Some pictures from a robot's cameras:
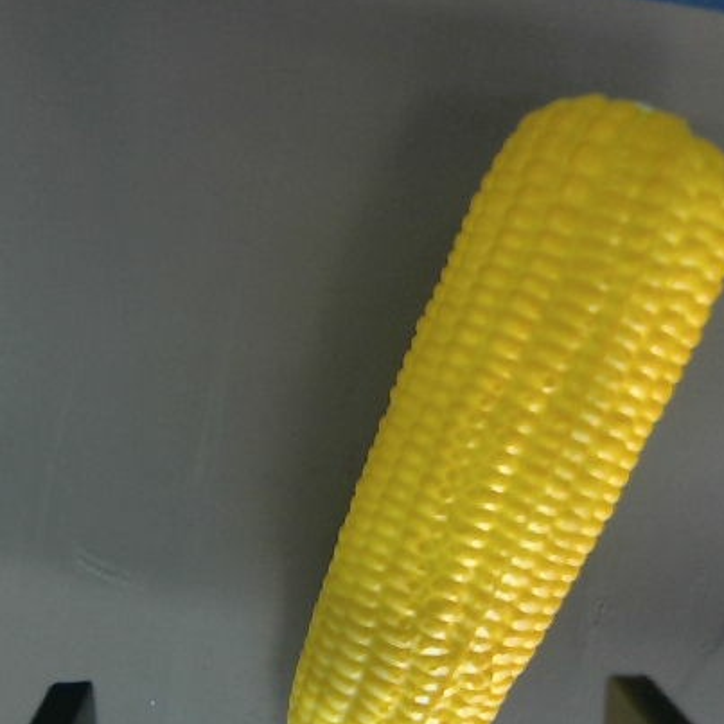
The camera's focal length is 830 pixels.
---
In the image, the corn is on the right.
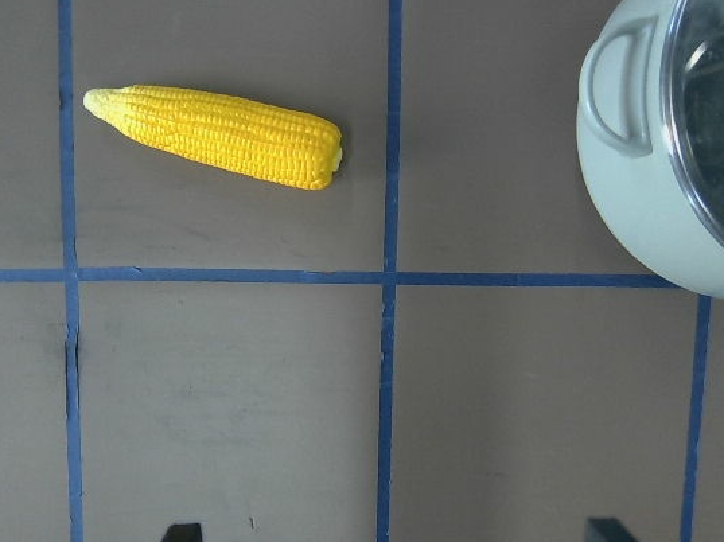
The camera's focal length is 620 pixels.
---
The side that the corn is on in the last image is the left.
